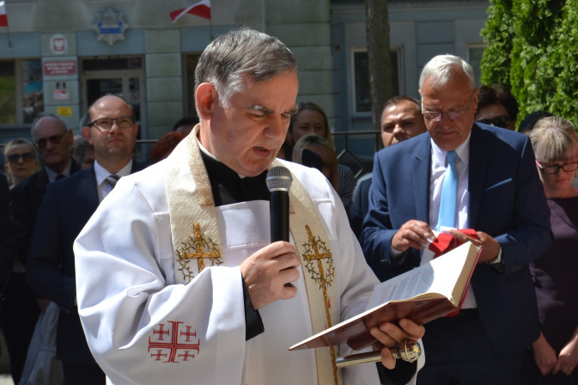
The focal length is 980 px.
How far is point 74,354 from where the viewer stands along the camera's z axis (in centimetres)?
520

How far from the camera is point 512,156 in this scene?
4602 mm

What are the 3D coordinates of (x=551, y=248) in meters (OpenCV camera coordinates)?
(1.37, 0.29, 5.09)

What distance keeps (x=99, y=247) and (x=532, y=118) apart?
3775mm

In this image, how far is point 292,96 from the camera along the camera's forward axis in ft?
8.94

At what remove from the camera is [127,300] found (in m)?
2.62

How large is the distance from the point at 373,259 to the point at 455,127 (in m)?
0.73

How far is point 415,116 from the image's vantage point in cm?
579

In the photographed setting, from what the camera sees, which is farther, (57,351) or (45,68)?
(45,68)

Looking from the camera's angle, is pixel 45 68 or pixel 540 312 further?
pixel 45 68

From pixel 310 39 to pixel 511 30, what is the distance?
13740 mm

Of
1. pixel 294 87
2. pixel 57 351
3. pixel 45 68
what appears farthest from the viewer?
pixel 45 68

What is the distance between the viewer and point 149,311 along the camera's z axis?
8.64 ft

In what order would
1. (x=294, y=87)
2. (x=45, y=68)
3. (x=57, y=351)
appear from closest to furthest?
(x=294, y=87) → (x=57, y=351) → (x=45, y=68)

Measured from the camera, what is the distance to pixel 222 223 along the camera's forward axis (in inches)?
114

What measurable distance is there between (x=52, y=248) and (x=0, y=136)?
18930 millimetres

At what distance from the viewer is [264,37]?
9.01ft

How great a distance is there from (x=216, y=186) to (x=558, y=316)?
272 centimetres

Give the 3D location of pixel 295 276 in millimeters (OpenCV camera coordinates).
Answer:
(16, 223, 2610)

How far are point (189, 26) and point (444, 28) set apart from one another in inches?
240

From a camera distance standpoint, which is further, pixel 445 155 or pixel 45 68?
pixel 45 68

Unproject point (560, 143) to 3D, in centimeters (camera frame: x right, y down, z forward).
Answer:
(144, -26, 520)

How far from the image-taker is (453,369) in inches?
179
